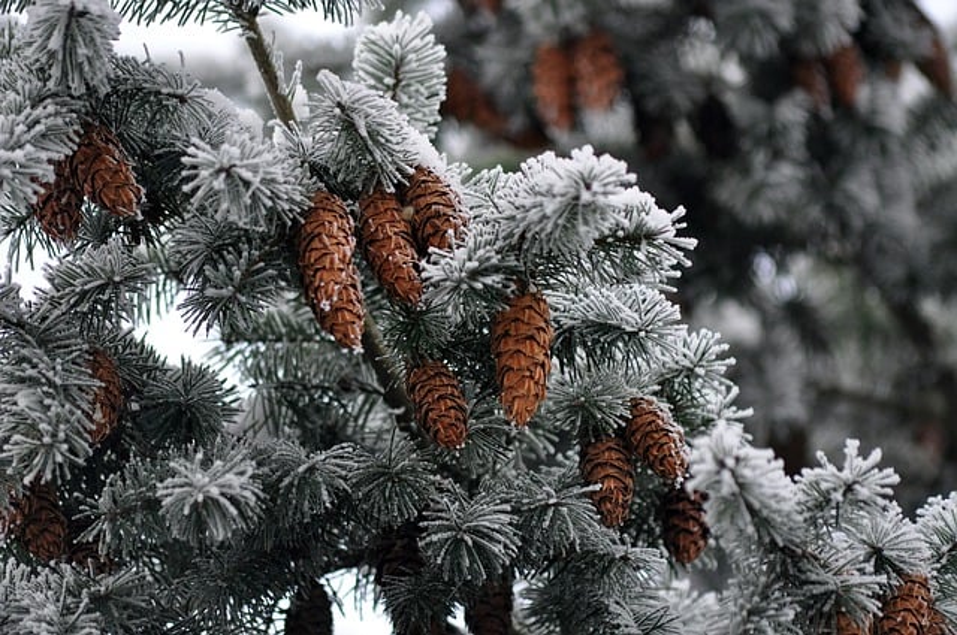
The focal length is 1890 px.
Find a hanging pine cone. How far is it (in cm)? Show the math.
Position in the image: (332, 269)
Opposite edges: (319, 191), (346, 347)
Apparent span = sqrt((346 - 319)**2 + (347 - 191)**2) = 158 px
Physical span ~ 7.6 cm
Distance from the camera = focal length * physical span / apparent span = 1890 * 7.6 / 158 = 90.9 cm
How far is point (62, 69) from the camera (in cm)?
91.3
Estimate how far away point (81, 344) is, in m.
0.937
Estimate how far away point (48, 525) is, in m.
0.943
